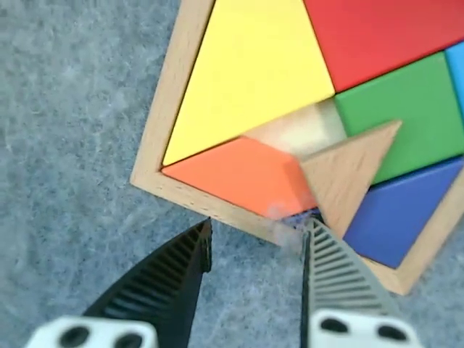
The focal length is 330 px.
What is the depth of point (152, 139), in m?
0.130
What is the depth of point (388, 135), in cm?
11.1
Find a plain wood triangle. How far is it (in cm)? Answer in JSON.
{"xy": [348, 170], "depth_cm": 11.7}
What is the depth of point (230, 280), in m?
0.151
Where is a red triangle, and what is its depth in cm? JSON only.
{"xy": [384, 33], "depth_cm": 10.4}
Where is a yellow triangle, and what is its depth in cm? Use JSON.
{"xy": [254, 65], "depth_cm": 11.4}
